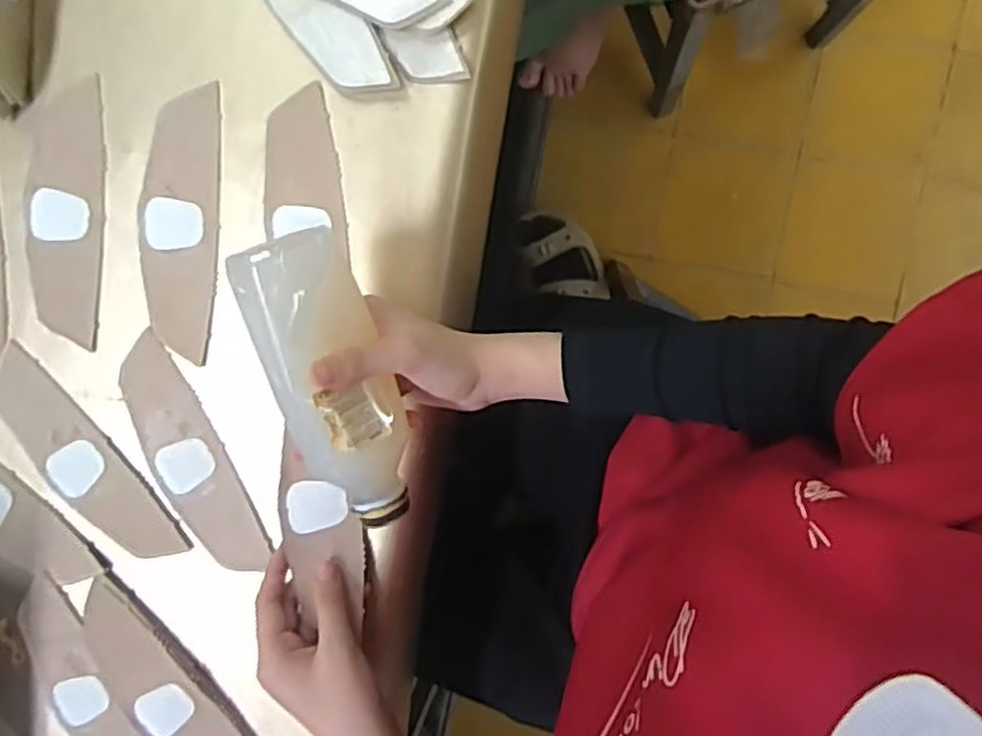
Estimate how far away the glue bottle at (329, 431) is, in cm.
40.4
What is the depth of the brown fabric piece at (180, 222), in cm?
48.9
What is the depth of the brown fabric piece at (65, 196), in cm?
49.3
